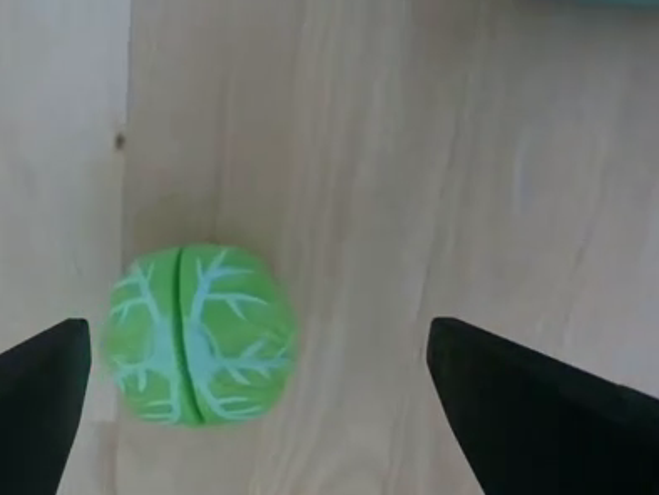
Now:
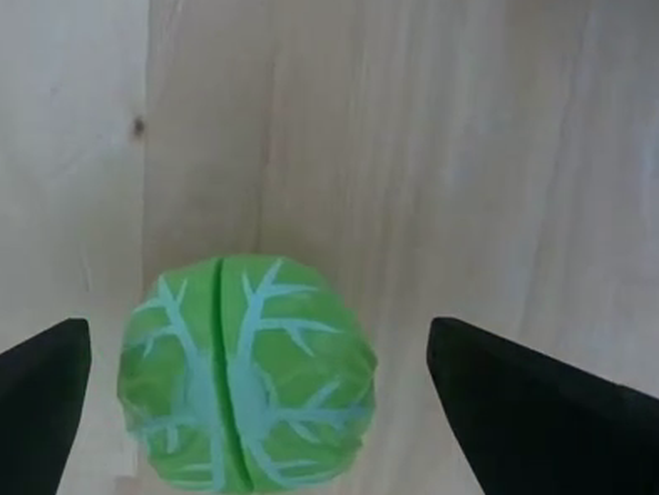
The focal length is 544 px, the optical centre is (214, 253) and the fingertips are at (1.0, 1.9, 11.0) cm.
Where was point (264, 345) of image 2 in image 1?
[209, 312]
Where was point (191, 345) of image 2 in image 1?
[156, 311]
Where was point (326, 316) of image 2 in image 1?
[257, 292]
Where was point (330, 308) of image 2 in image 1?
[261, 285]
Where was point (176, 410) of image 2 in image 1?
[144, 359]
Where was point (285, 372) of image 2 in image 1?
[225, 332]
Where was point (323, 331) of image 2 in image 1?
[254, 303]
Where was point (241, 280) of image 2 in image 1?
[195, 264]
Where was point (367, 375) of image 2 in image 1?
[286, 335]
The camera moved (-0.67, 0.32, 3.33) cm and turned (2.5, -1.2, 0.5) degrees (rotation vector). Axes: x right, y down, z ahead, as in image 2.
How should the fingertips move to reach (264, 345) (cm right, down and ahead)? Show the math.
Match in image 1: (209, 312)
Lens distortion: small
Without the rotation = (209, 312) rotated by (-2.5, 1.2, -0.5) degrees = (221, 336)
Parallax in x = 221 − 264 = -43 px
Pixels from centre = 221 − 214 = 7 px
Depth = (focal length × move right − pixels from centre × move ahead) / parallax = (544 × (-0.67) − 7 × 3.33) / (-43) = (-364.48 − 23.31) / (-43) = -387.79 / (-43) = 9.0 cm
Right of the camera = (x − centre x) × depth / focal length = (264 − 214) × 9.0 / 544 = 0.8 cm
Down from the camera = (y − centre y) × depth / focal length = (345 − 253) × 9.0 / 544 = 1.5 cm
From the fingertips = (right, down, depth) − fingertips = (0.8, 1.5, 9.0) − (1.0, 1.9, 11.0) = (-0.2, -0.4, -2.0) cm
Would the fingertips close on that exact spot? maybe
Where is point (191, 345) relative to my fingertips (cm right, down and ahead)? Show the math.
Match in image 1: (156, 311)
Lens distortion: small
Without the rotation = (156, 311) rotated by (-2.5, 1.2, -0.5) degrees = (168, 335)
Parallax in x = 168 − 191 = -23 px
Pixels from centre = 168 − 214 = -46 px
Depth = (focal length × move right − pixels from centre × move ahead) / parallax = (544 × (-0.67) − (-46) × 3.33) / (-23) = (-364.48 − (-153.18)) / (-23) = -211.3 / (-23) = 9.2 cm
Right of the camera = (x − centre x) × depth / focal length = (191 − 214) × 9.2 / 544 = -0.4 cm
Down from the camera = (y − centre y) × depth / focal length = (345 − 253) × 9.2 / 544 = 1.6 cm
From the fingertips = (right, down, depth) − fingertips = (-0.4, 1.6, 9.2) − (1.0, 1.9, 11.0) = (-1.4, -0.3, -1.8) cm
Would the fingertips close on that exact spot? yes
